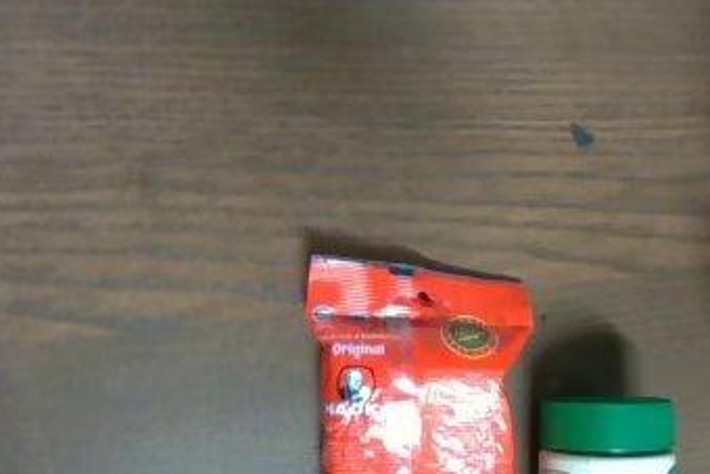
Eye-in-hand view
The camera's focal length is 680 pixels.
Query: Scanning this photo from top to bottom, which of the thin red crinkly packet @ (422, 330) or the green ribbed lid do you reach last?
[A] the thin red crinkly packet
[B] the green ribbed lid
Result: B
Query: Suppose a light puff of air blows the thin red crinkly packet @ (422, 330) slightly toward the camera's right. Do the thin red crinkly packet @ (422, 330) and the green ribbed lid end up closer together or further apart?
[A] further apart
[B] closer together
Result: B
Query: If the arm slides the green ribbed lid to the right in the image, does that move it toward or away from the thin red crinkly packet @ (422, 330)?
[A] away from
[B] toward
Result: A
Query: Suppose the image is a map with north at the top. Is the green ribbed lid north of the thin red crinkly packet @ (422, 330)?
[A] no
[B] yes
Result: A
